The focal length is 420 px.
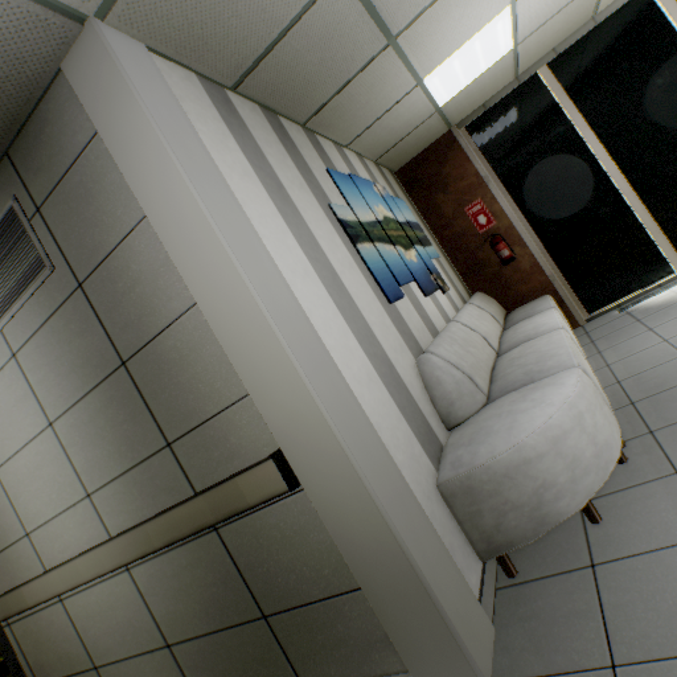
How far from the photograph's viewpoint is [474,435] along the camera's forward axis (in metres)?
2.39

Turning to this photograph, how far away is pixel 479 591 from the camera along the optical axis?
6.93 ft

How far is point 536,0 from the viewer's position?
12.5 ft

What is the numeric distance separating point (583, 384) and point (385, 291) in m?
1.40

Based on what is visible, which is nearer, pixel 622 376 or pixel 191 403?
pixel 191 403

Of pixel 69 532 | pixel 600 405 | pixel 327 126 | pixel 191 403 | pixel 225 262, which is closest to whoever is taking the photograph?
pixel 225 262

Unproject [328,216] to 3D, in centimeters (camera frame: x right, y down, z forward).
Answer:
(-7, -91, 306)

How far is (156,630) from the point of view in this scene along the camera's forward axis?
8.49ft

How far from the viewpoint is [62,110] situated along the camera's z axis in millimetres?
2038

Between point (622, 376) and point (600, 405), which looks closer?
point (600, 405)

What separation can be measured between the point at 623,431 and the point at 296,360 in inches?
93.2

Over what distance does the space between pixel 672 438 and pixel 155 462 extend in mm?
2905

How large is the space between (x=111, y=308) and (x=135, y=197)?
1.96 feet

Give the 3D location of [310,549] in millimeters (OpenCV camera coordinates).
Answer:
(-128, 950, 1997)

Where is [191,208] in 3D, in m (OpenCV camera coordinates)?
(-0.65, -0.58, 1.82)

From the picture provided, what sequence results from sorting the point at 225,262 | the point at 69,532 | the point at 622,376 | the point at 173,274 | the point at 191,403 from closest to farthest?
the point at 225,262 → the point at 173,274 → the point at 191,403 → the point at 69,532 → the point at 622,376

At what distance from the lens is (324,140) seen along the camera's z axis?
13.3 feet

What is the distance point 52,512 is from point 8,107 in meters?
2.38

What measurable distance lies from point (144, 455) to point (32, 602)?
171 cm

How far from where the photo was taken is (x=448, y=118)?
542 centimetres

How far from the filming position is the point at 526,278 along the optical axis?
5920 millimetres

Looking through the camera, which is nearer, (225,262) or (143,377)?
(225,262)

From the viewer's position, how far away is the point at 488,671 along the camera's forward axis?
1.80 metres
